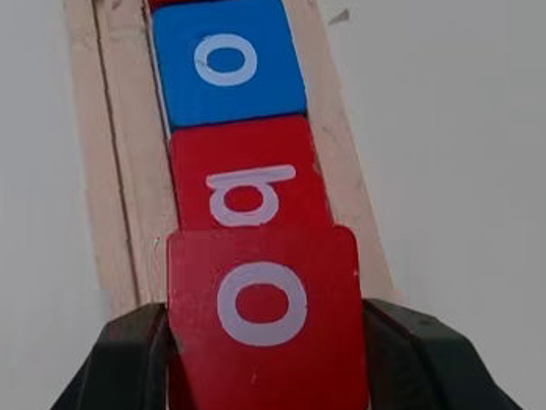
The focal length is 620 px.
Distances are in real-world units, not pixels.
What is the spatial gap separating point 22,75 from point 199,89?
0.185 feet

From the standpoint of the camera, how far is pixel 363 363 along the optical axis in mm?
93

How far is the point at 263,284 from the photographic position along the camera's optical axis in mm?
96

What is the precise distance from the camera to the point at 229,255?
97 mm

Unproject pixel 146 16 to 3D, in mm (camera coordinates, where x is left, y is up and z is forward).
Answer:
(32, 47, 158)

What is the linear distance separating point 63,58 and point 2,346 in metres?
0.076

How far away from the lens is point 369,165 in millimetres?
162

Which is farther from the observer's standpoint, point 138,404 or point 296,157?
point 296,157

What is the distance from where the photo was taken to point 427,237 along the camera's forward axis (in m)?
0.158

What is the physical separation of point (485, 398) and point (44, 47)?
140mm

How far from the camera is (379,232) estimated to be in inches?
6.10

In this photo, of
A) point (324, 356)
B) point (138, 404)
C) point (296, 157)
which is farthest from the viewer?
point (296, 157)

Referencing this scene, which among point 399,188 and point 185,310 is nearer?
point 185,310

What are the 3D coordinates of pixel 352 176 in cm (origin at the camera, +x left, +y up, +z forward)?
(-1.9, 0.7, 15.6)

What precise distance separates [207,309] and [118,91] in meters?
0.079

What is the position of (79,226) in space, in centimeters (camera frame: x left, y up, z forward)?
(4.7, -0.5, 14.7)

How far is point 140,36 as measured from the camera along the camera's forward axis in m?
0.158

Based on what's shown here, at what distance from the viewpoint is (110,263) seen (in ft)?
0.459

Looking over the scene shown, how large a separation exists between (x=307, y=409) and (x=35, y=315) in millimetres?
80

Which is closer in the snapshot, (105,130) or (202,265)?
(202,265)

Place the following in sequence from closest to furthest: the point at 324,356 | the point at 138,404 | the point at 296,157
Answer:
the point at 138,404
the point at 324,356
the point at 296,157

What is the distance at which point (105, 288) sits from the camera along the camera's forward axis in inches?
5.44

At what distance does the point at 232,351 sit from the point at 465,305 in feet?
0.262
